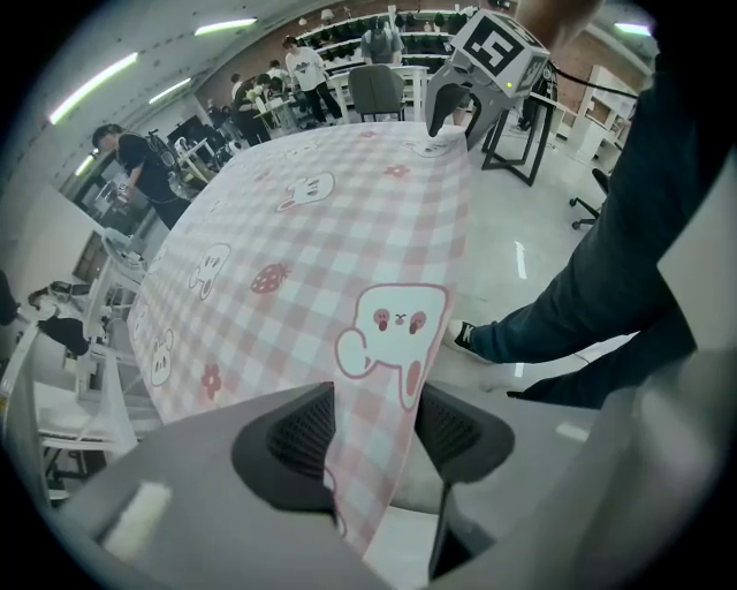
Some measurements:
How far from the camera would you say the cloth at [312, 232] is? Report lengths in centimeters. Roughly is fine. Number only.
17
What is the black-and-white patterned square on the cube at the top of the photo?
It is a fiducial marker, similar to a QR code.
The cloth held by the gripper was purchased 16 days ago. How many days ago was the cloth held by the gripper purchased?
16 days ago
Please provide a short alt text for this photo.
A wide-angle view from a gripper holding the edge of a patterned cloth in a busy workshop, with a second gripper at the far end.
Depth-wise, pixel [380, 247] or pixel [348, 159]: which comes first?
pixel [380, 247]
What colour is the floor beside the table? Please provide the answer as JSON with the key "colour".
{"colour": "white"}
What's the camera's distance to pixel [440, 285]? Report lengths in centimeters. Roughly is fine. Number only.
13
